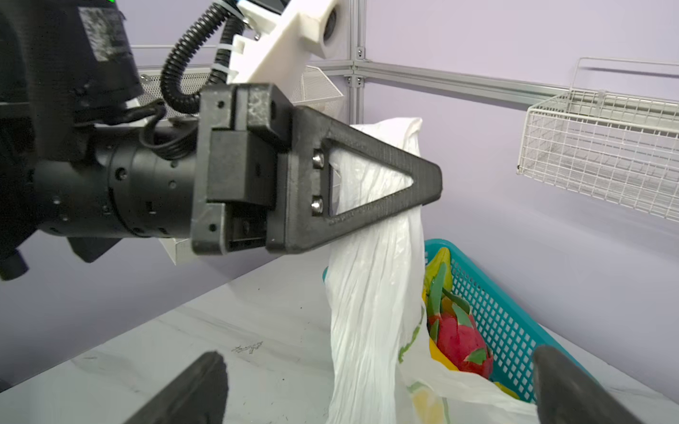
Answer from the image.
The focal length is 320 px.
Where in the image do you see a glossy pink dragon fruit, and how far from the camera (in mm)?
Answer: <461, 339>, 444 millimeters
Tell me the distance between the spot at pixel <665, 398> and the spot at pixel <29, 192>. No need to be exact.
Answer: roughly 744 millimeters
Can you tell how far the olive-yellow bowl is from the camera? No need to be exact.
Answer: I'd need a view that shows the olive-yellow bowl, and this one doesn't.
